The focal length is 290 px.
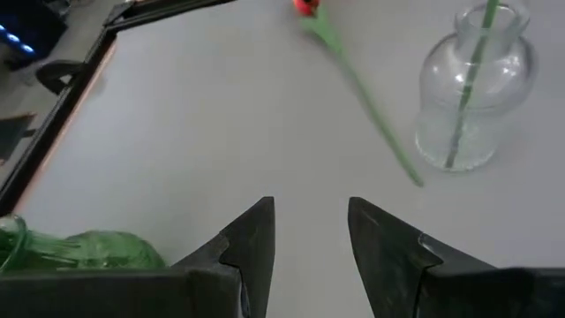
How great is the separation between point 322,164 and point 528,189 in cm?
16.2

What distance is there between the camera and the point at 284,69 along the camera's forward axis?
362 millimetres

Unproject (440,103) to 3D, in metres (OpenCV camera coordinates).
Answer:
(0.103, -0.039, 0.189)

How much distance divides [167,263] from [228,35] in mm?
335

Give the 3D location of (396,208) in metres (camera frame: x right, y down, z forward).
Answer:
(0.093, 0.038, 0.238)

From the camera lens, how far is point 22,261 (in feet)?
0.58

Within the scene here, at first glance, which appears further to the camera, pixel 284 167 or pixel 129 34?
pixel 129 34

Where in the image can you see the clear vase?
[473, 97]

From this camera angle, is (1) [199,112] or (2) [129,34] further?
(2) [129,34]

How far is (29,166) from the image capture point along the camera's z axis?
430 millimetres

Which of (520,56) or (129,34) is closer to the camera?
(520,56)

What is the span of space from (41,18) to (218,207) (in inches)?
139.86

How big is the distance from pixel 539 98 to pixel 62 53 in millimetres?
3450

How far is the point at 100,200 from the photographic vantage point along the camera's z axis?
14.20 inches

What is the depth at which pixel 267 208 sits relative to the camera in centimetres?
9.4

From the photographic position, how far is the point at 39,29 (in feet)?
8.74

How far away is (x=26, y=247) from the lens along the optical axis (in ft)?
0.59

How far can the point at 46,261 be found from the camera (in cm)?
19.0
